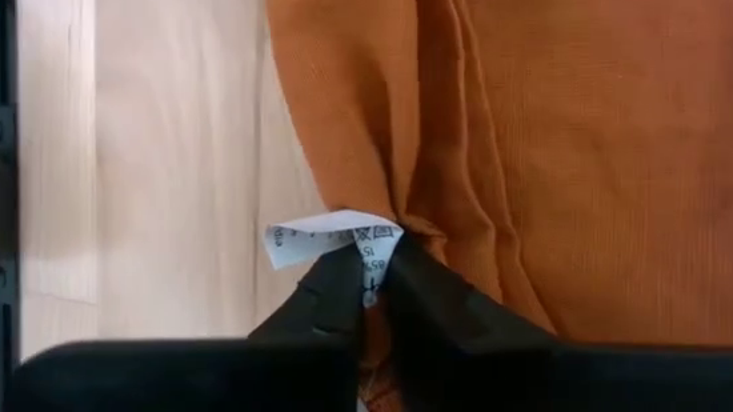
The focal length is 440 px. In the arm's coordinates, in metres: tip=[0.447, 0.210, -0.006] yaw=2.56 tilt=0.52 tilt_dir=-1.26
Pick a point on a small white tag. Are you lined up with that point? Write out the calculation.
Small white tag: pixel (333, 242)
Spot straight below the gripper: (377, 246)
Gap right in the image ≈ -0.004 m
Gap up in the image ≈ 0.004 m
Image right, in the arm's axes = (cos(yaw), sin(yaw)) = (cos(2.56), sin(2.56)) = (-0.836, 0.549)
Image up, in the arm's axes = (-sin(yaw), cos(yaw)) = (-0.549, -0.836)
Move = gap right × image right + gap up × image up = -0.004 × (-0.836, 0.549) + 0.004 × (-0.549, -0.836) = (0.001, -0.006) m
New position = tip + move = (0.447, 0.210) + (0.001, -0.006) = (0.448, 0.204) m
Length of the move = √(0.001² + (-0.006)²) = 0.006 m
Lined up (within 0.02 m)? 0.006 < 0.02, so yes
